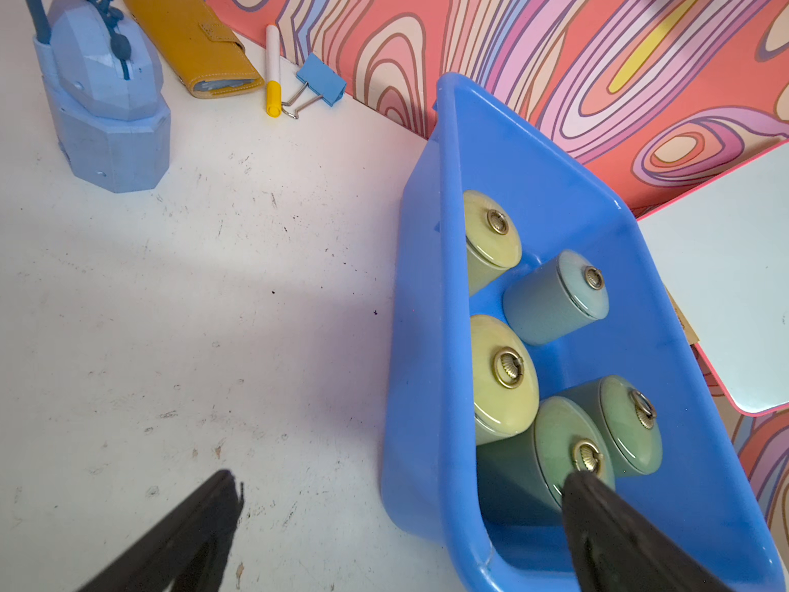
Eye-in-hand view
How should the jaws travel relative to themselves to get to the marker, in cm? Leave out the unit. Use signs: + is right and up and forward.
(-13.1, +10.7, +34.6)
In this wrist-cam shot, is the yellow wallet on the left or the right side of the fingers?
left
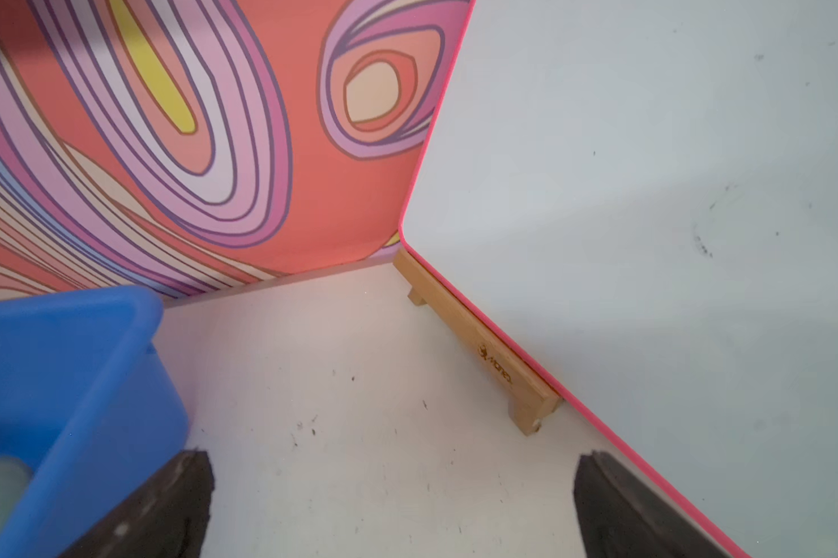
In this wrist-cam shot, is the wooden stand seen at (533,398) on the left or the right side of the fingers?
right
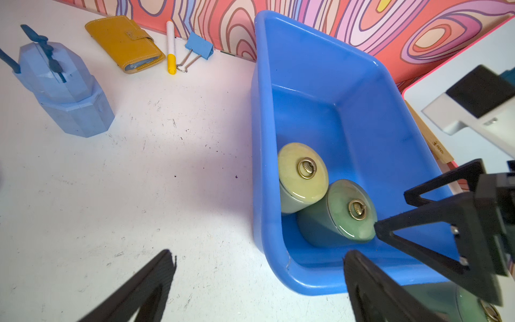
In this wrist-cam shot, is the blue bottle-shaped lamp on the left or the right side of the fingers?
left
